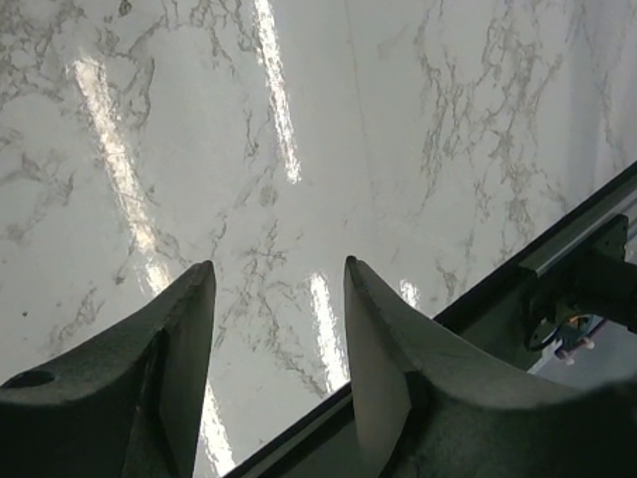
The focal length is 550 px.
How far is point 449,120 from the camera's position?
40.1 centimetres

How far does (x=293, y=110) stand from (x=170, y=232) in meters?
0.10

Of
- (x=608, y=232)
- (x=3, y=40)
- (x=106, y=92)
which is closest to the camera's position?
(x=3, y=40)

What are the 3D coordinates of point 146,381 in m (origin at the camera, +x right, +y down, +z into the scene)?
(-0.024, 0.020, 0.077)

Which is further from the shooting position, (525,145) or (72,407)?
(525,145)

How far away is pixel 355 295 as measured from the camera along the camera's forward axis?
132 mm

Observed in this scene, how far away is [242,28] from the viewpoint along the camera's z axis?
0.27 meters

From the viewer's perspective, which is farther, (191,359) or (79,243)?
(79,243)

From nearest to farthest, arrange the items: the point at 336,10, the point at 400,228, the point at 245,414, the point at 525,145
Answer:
1. the point at 336,10
2. the point at 245,414
3. the point at 400,228
4. the point at 525,145

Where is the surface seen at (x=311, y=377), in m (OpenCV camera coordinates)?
(-0.006, 0.095, 0.386)

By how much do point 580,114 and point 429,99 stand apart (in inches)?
8.80

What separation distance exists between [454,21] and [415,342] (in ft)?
1.10

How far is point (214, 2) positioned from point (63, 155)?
0.10 metres

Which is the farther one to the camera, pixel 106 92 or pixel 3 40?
pixel 106 92

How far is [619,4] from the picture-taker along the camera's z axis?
516 mm

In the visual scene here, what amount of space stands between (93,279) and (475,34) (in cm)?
30.6

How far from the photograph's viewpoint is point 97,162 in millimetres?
245

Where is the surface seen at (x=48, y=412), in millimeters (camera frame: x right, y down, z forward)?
(-23, 15, 46)

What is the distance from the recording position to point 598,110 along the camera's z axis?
0.55 meters

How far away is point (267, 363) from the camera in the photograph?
1.163ft

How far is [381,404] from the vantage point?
0.10 metres

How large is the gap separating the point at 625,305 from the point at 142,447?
1.897 feet

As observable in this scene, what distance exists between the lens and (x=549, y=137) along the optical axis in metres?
0.50
